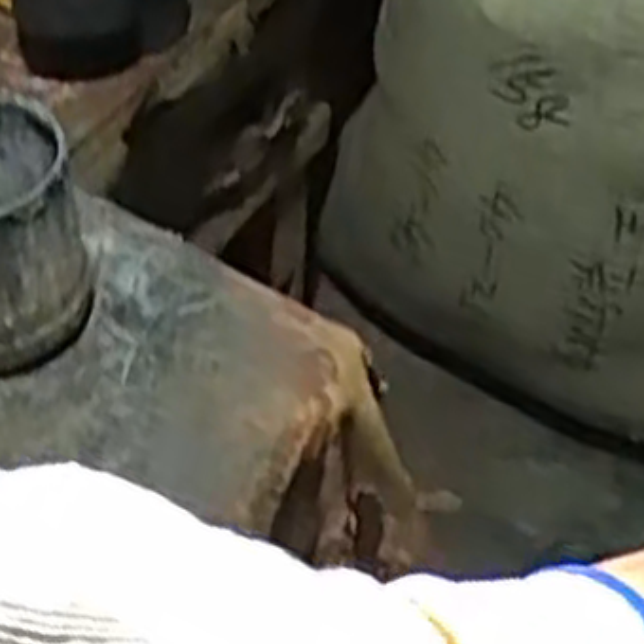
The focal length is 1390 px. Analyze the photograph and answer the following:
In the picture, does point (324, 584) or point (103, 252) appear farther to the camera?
point (103, 252)

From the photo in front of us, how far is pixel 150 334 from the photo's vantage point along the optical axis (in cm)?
60.4

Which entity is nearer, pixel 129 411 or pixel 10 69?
pixel 129 411

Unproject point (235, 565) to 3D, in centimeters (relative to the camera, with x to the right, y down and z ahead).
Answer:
(-1.5, 4.1, 23.5)

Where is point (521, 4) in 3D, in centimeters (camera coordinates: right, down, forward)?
(14.1, -22.4, 98.8)

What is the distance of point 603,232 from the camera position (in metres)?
1.050

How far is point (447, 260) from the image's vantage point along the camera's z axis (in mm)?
1171

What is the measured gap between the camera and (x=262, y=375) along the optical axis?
57.9cm

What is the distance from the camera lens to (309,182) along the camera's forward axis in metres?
1.321

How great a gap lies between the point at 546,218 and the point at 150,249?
488 millimetres

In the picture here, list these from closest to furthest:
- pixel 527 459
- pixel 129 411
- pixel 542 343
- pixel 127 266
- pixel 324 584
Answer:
pixel 324 584
pixel 129 411
pixel 127 266
pixel 542 343
pixel 527 459

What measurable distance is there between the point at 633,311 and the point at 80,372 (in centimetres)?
61.0

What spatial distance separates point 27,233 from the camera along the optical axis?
1.794 ft

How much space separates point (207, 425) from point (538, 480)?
2.551 feet

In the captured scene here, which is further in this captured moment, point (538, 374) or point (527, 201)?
point (538, 374)

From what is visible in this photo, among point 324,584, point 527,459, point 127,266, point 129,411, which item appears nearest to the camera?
point 324,584

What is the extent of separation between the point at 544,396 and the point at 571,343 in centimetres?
11.7

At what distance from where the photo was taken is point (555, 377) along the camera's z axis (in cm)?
119.8

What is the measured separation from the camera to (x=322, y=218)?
135.8 centimetres

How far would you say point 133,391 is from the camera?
0.581m

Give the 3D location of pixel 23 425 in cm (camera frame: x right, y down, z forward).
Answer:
(-12.2, 4.2, 56.6)

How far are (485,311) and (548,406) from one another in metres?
0.165

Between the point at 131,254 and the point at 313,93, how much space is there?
641 millimetres
